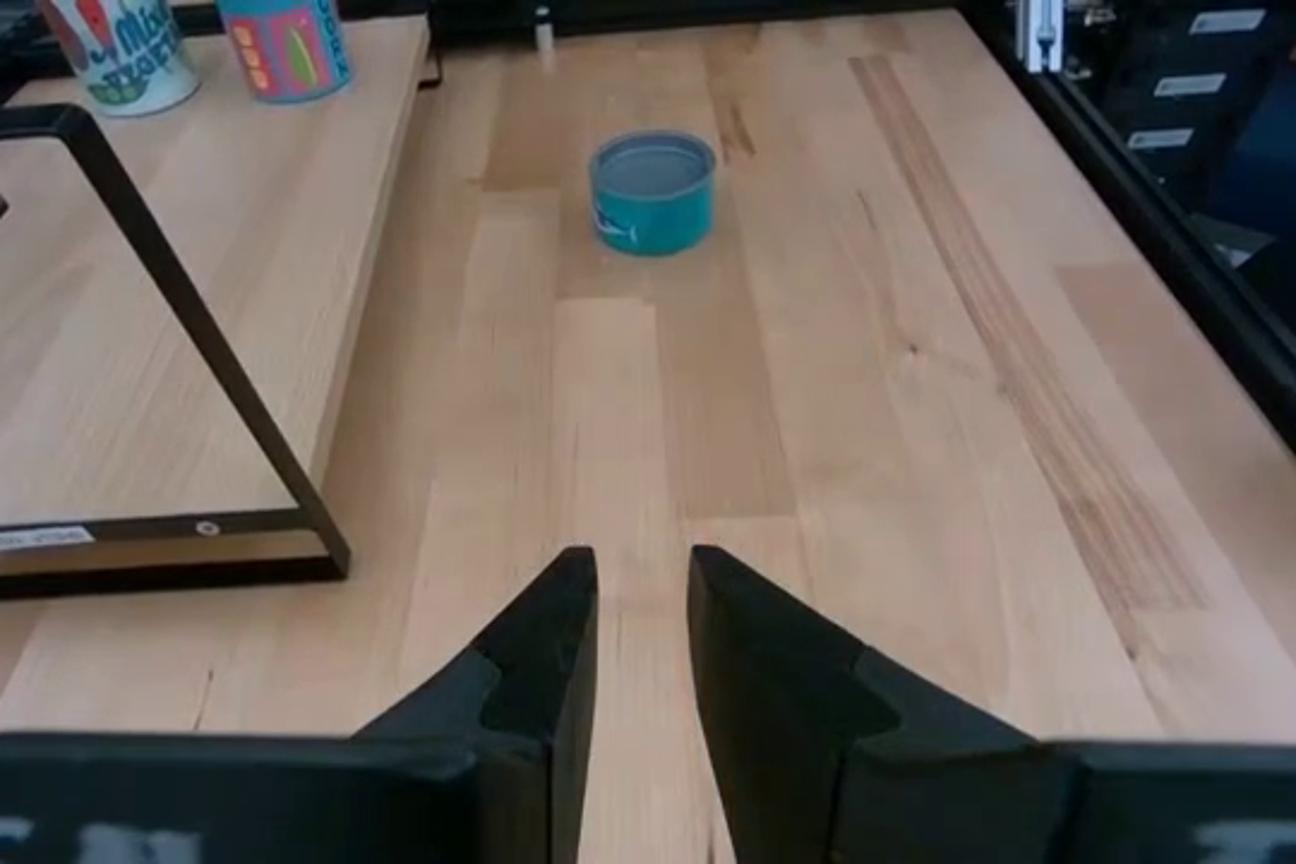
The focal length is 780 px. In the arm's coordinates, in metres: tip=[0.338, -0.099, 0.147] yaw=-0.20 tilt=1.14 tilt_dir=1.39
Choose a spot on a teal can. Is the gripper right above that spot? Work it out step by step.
Teal can: pixel (651, 166)
Going straight down, the gripper lands: below the image
Gap right in the image ≈ 0.029 m
Gap up in the image ≈ 0.317 m
Image right, in the arm's axes = (cos(yaw), sin(yaw)) = (cos(-0.20), sin(-0.20)) = (0.980, -0.199)
Image up, in the arm's axes = (-sin(yaw), cos(yaw)) = (0.199, 0.980)
Move = gap right × image right + gap up × image up = 0.029 × (0.980, -0.199) + 0.317 × (0.199, 0.980) = (0.092, 0.305) m
Target = tip + move = (0.338, -0.099) + (0.092, 0.305) = (0.430, 0.206) m
Distance to move = √(0.092² + 0.305²) = 0.319 m
Lined up (within 0.02 m)? 0.319 ≥ 0.02, so no
